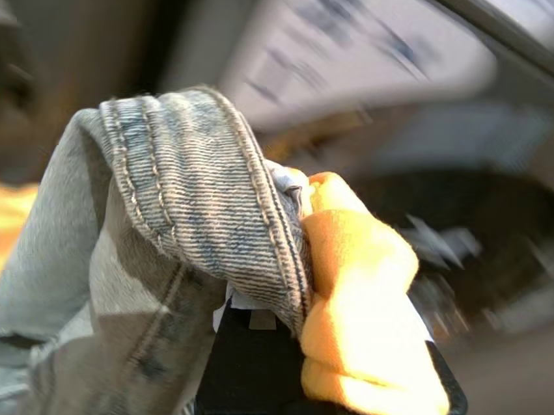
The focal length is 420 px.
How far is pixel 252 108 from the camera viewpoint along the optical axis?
33.0 cm

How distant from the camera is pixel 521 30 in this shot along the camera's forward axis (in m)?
0.266

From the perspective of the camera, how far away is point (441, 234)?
47.2 cm

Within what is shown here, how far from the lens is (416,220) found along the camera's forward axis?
1.476 feet

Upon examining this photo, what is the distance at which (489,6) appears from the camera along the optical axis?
0.257 meters

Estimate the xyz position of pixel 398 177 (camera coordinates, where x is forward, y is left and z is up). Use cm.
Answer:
(39.3, -11.3, 2.7)

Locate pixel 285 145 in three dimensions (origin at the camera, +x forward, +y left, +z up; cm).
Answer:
(36.1, -0.7, 5.3)

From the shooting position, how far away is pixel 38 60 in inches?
13.11

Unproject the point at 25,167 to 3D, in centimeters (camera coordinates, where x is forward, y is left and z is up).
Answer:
(48.2, 29.4, 4.7)

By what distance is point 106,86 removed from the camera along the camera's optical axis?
1.222 feet

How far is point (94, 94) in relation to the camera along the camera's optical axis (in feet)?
1.232

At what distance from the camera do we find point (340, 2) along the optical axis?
262 mm
